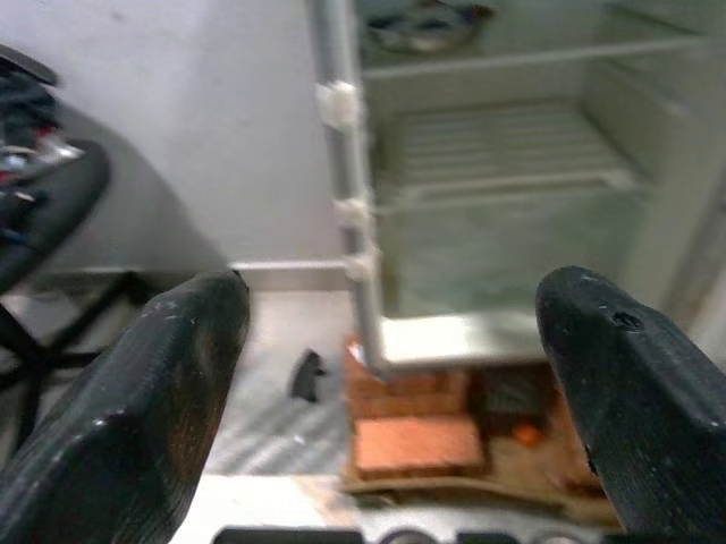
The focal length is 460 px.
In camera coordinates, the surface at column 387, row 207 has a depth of 62.1 cm.
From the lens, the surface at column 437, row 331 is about 75.3 cm away.
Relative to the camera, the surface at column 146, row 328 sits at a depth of 7.0 cm.
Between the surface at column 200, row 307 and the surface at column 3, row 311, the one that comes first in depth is the surface at column 200, row 307.
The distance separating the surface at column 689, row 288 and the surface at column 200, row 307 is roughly 67.3 cm.
